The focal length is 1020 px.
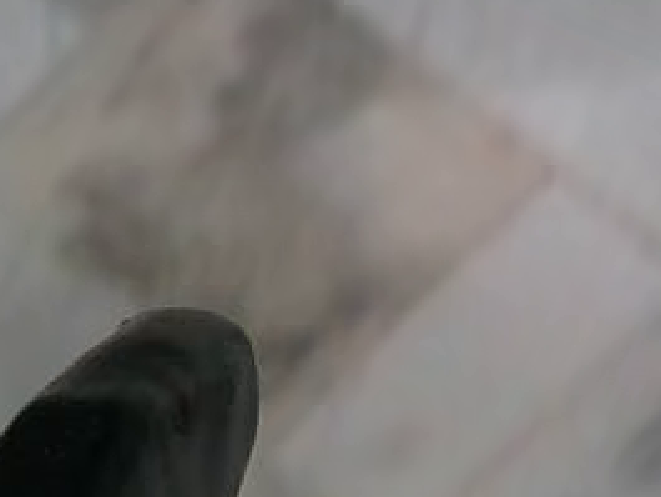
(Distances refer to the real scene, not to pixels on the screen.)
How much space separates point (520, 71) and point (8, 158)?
450 millimetres

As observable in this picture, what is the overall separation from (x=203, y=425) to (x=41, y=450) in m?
0.017

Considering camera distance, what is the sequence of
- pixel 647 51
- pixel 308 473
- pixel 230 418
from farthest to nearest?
pixel 308 473, pixel 647 51, pixel 230 418

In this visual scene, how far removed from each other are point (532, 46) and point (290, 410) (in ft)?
1.012

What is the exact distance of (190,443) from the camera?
0.084m

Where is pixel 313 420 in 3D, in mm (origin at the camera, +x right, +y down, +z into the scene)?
(-10, 122, 738)

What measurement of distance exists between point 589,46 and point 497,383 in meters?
0.227

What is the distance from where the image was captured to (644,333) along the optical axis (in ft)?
2.039

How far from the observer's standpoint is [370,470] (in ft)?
2.359

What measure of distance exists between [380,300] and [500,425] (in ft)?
0.390

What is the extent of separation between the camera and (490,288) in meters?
0.669

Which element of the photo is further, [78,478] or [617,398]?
[617,398]

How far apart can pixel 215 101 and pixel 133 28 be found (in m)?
0.098

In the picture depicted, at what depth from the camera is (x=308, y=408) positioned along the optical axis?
2.426 ft

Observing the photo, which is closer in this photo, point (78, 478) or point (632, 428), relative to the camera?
point (78, 478)

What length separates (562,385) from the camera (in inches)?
25.53

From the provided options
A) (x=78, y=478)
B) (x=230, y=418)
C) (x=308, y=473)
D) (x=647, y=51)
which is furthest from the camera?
(x=308, y=473)

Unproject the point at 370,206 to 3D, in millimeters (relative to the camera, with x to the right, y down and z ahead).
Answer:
(30, -30, 709)

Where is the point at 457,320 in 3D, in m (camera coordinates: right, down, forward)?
(0.087, 0.048, 0.681)

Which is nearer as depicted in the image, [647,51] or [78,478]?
[78,478]

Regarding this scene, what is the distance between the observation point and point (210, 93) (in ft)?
2.538

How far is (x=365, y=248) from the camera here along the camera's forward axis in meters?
0.711

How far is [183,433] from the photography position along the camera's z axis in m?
0.082
